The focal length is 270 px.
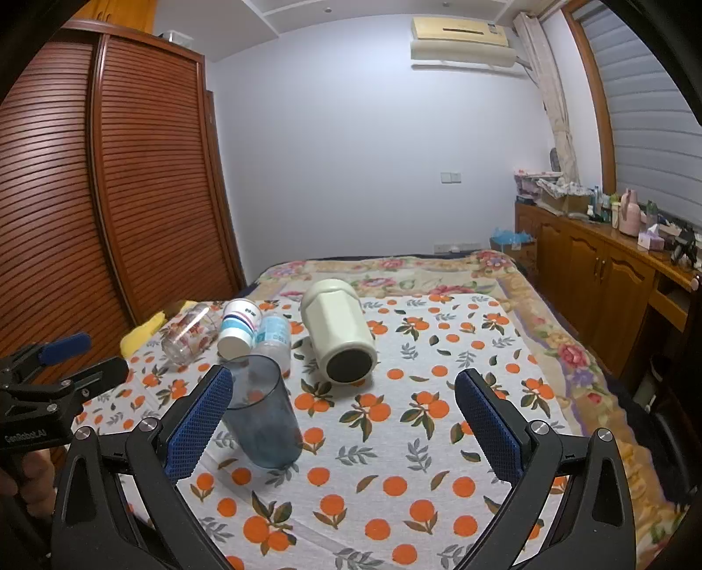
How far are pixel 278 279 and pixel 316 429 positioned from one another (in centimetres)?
120.5

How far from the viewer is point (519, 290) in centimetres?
96.4

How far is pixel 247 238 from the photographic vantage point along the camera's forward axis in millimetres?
2490

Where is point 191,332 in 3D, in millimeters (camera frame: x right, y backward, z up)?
(-247, -386, -68)

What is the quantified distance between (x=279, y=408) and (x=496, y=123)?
8.190 ft

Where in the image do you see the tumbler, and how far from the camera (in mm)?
(263, 412), 185 mm

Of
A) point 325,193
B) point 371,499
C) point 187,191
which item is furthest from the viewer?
point 325,193

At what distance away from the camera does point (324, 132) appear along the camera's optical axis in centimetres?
197.0

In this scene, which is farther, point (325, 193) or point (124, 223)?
point (325, 193)

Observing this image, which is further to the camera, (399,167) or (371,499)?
(399,167)

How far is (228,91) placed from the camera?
73.37 inches

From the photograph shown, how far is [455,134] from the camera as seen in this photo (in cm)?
181.0

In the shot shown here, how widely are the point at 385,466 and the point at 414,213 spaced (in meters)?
2.184

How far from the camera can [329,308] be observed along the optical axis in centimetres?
34.3

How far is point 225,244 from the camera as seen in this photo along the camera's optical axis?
140.6 centimetres

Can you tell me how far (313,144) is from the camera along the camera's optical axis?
2.029 m

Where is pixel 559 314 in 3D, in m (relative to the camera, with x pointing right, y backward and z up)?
(0.841, -0.803, -0.093)

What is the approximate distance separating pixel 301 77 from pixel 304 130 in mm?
528
